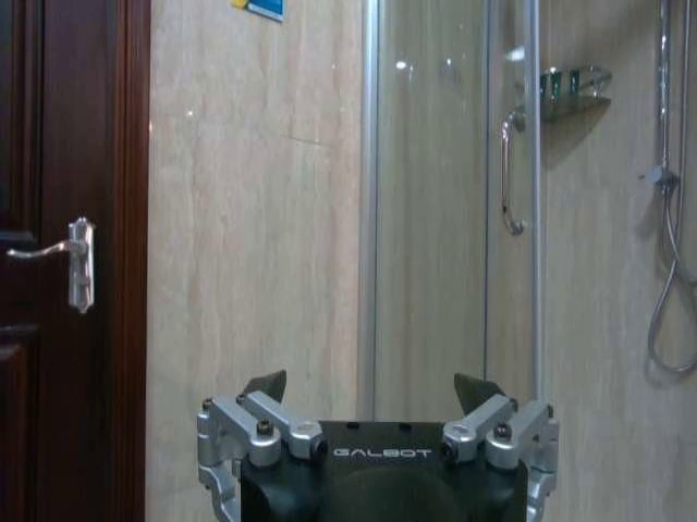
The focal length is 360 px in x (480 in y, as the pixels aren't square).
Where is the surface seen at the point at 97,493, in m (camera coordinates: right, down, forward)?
(-0.511, 0.342, 0.703)

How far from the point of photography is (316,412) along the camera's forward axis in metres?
0.884

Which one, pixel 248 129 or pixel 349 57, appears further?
pixel 349 57

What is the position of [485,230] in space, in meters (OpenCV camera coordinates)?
(0.239, -0.049, 0.635)

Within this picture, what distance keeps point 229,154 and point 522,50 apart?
60.4cm

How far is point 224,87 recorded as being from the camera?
78.2 cm

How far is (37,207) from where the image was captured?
691mm

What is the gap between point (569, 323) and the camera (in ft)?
4.172

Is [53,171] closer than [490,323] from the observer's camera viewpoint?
No

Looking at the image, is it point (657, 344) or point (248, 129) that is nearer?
point (248, 129)

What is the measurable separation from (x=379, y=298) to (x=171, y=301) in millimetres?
481

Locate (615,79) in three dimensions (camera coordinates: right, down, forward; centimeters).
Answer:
(89.6, -47.6, 118.9)

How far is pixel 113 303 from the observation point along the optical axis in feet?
2.223

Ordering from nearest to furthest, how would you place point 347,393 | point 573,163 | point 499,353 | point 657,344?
point 499,353 → point 347,393 → point 657,344 → point 573,163

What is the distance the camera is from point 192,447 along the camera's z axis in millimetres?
746

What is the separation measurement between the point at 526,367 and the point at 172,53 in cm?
82.2

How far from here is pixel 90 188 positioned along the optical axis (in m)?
0.727

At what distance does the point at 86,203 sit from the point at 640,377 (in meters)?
1.532

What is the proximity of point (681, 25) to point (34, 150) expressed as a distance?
1.670 metres

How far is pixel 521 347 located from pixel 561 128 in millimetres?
1029

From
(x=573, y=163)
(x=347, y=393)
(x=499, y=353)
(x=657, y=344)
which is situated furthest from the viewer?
(x=573, y=163)

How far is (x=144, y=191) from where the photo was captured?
0.688 m

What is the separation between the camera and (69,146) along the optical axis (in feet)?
2.334
